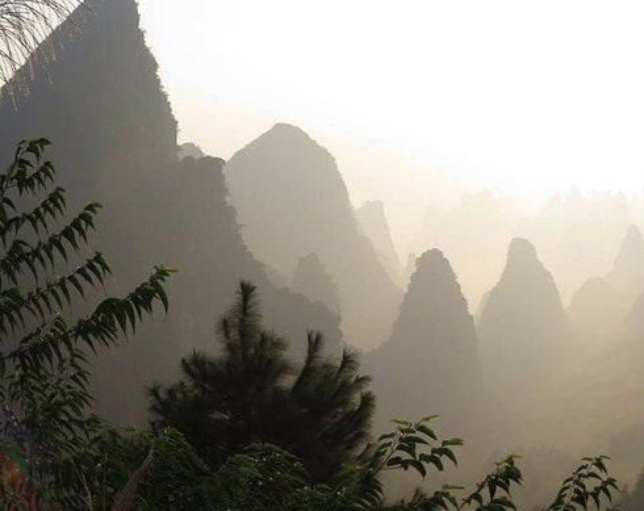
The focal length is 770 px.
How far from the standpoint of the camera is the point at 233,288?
5934cm

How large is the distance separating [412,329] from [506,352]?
16.2 meters

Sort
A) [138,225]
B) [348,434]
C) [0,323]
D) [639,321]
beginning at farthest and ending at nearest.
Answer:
[639,321] > [138,225] > [348,434] > [0,323]

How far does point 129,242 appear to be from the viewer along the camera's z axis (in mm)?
56474

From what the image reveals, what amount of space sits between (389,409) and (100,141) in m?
30.8

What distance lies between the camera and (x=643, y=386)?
65.7 metres

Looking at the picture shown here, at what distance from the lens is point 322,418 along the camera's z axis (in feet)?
44.0

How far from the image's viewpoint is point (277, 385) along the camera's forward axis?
1306 centimetres

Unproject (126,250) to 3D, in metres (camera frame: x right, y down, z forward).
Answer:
(-14.47, -0.39, 56.31)

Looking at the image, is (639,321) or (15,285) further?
(639,321)

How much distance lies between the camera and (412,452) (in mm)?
4041

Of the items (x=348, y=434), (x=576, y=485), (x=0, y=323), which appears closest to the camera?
(x=0, y=323)

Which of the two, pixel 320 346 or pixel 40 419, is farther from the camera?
pixel 320 346

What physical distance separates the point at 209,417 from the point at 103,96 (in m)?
50.7

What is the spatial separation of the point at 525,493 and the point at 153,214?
32.8 meters

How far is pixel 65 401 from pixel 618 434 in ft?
175

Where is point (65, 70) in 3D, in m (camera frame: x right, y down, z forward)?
(-20.00, -14.42, 59.00)

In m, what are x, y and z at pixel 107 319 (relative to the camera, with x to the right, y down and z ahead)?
(-1.17, 0.35, 4.13)

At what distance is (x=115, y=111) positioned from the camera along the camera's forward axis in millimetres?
59087

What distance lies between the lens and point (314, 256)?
248ft

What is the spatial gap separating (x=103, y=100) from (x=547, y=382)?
46795 mm

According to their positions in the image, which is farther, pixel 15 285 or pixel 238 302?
pixel 238 302

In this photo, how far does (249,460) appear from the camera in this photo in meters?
4.49
